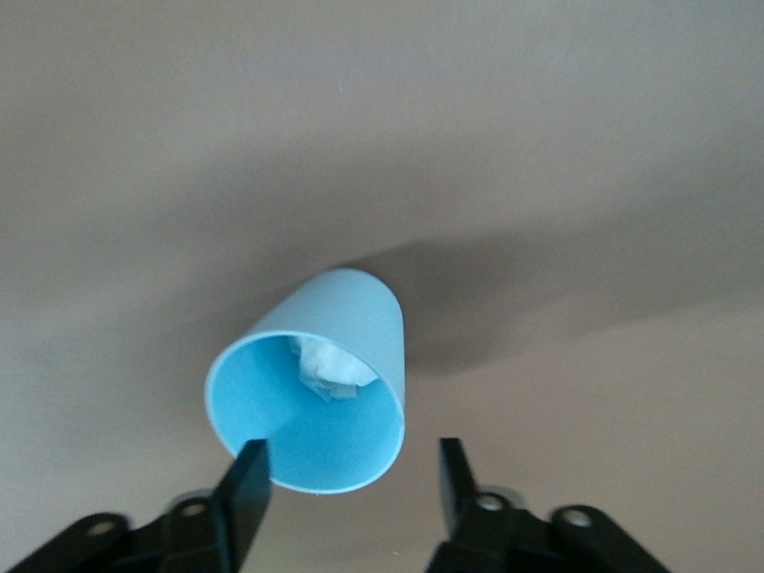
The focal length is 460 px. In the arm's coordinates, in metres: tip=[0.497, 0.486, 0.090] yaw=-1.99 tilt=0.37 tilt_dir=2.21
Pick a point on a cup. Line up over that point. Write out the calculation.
Cup: at (312, 395)
Where the gripper would land: (393, 332)
Gap right in the image: about -0.035 m
Gap up in the image: about -0.019 m
Image right, in the arm's axes = (cos(yaw), sin(yaw)) = (cos(-1.99), sin(-1.99)) = (-0.407, -0.913)
Image up, in the arm's axes = (-sin(yaw), cos(yaw)) = (0.913, -0.407)
Move = gap right * image right + gap up * image up = -0.035 * (-0.407, -0.913) + (-0.019) * (0.913, -0.407) = (-0.003, 0.040) m
Goal = tip + move = (0.497, 0.486) + (-0.003, 0.040) = (0.494, 0.526) m
Length of the move = sqrt((-0.003)^2 + 0.040^2) = 0.040 m
Lined up to begin with (within 0.02 m)? 0.040 >= 0.02, so no
